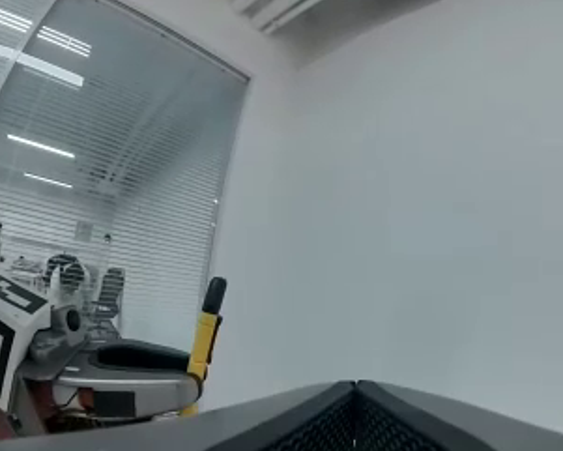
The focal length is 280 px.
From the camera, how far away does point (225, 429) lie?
2.69 inches

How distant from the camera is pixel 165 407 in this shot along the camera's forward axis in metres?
0.182

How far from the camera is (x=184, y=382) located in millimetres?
193

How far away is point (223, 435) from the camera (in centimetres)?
6.5

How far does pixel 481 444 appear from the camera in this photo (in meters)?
0.046

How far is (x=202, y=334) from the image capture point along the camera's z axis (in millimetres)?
210

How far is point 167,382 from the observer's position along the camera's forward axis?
186mm
